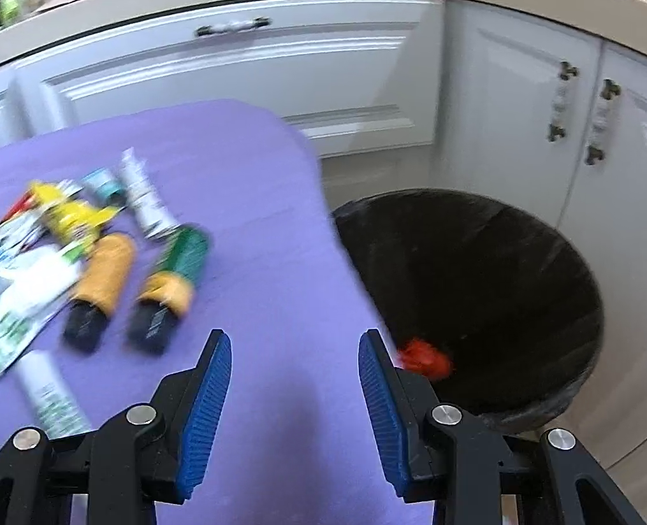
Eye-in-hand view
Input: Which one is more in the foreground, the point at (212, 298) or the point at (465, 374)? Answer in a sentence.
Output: Between the point at (212, 298) and the point at (465, 374), the one that comes first in depth is the point at (212, 298).
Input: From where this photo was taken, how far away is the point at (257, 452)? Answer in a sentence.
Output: The estimated depth of the point at (257, 452) from the camera is 0.131 m.
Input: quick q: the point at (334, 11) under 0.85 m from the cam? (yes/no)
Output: Yes
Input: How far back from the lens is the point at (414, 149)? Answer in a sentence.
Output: From the look of it, the point at (414, 149) is 0.832 m from the camera.
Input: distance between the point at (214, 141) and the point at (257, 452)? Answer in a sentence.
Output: Taking depth into account, the point at (214, 141) and the point at (257, 452) are 0.284 m apart.
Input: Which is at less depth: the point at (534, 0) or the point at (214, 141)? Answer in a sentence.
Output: Between the point at (534, 0) and the point at (214, 141), the one that comes first in depth is the point at (214, 141).
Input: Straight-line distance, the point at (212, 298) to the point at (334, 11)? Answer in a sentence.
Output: The 3D distance between the point at (212, 298) and the point at (334, 11) comes to 0.573 m.
